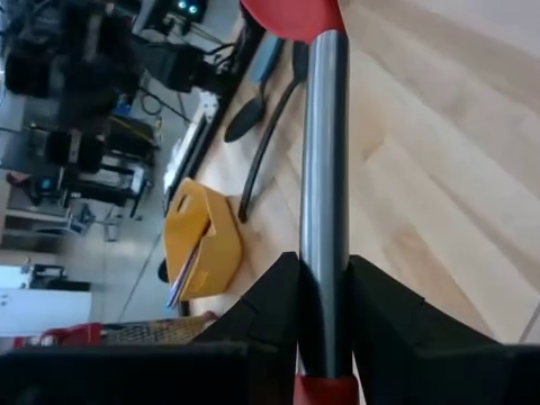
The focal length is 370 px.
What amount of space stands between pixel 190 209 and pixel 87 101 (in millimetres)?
372

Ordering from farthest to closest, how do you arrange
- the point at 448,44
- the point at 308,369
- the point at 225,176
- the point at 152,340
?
the point at 225,176
the point at 152,340
the point at 448,44
the point at 308,369

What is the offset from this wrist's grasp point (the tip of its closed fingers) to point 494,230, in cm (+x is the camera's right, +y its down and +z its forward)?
(16.8, 0.2, 17.8)

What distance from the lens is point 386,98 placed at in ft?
1.355

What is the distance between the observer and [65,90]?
0.381 meters

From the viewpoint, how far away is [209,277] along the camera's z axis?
1.966 feet

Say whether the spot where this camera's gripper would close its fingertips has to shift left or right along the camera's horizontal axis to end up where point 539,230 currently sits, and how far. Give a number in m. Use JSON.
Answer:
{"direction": "right", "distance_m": 0.185}

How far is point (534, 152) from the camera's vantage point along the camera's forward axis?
0.273 meters

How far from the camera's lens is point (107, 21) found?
0.381m

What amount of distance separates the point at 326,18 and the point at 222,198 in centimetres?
57.9

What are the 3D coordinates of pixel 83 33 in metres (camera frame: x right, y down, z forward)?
(-0.188, -0.171, 0.376)

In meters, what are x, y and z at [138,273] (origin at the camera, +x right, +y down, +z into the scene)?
(-1.308, 0.716, 3.699)

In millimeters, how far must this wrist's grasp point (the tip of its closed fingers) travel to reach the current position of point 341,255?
16

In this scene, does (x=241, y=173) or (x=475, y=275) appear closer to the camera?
(x=475, y=275)

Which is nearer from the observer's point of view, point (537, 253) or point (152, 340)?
point (537, 253)

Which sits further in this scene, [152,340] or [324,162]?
[152,340]

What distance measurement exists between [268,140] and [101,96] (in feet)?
0.866

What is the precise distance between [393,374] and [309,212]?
47mm

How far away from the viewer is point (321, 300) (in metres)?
0.088

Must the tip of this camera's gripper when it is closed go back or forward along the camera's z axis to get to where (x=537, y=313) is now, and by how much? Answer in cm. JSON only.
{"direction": "forward", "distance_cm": 14.1}

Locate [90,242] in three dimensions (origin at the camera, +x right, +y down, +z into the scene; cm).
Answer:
(-249.3, 55.7, 517.3)

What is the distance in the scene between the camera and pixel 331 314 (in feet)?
0.285

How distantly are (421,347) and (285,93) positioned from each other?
0.548 meters

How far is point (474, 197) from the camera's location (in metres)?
0.306

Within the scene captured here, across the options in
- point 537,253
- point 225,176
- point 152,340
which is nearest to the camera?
point 537,253

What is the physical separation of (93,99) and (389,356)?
1.331 feet

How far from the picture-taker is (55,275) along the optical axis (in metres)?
4.883
